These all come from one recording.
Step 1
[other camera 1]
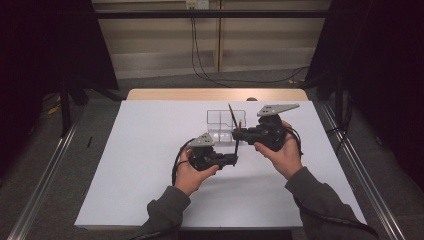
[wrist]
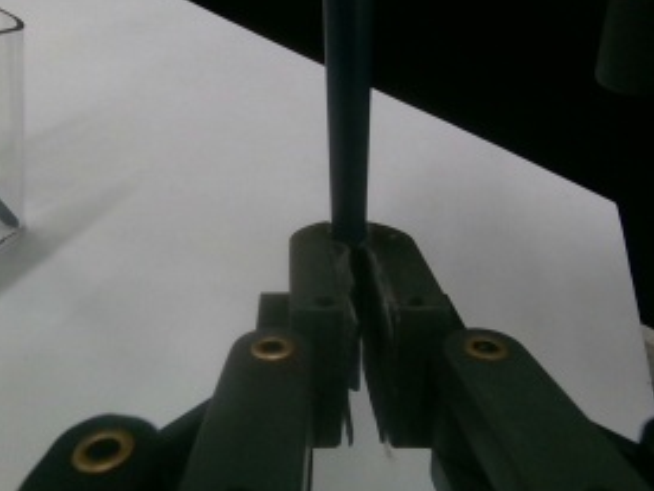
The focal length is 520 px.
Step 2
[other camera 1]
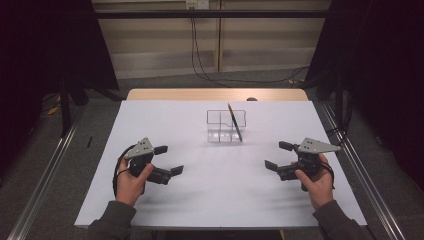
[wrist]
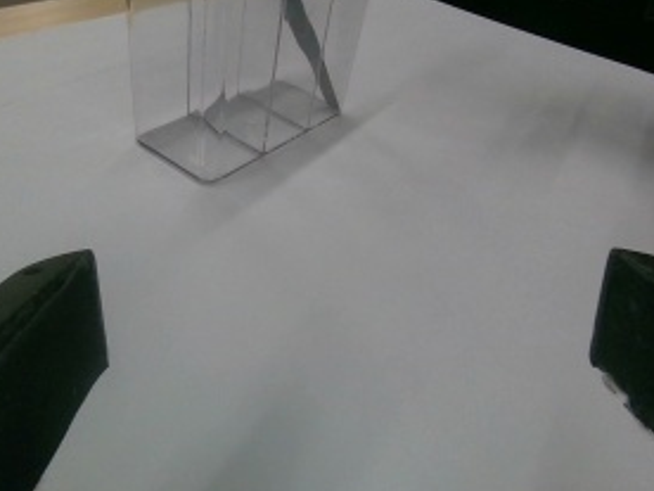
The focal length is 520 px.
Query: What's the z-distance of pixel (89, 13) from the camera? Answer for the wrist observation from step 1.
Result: Pixel (89, 13) sits about 371 millimeters away.
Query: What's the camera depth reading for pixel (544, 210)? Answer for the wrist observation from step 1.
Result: 384 millimeters, roughly.
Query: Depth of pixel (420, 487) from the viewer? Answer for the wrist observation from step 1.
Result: That's 183 millimeters.
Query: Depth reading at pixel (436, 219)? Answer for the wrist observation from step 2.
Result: Somewhere near 273 millimeters.
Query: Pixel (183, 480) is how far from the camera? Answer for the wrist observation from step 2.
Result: Close to 153 millimeters.
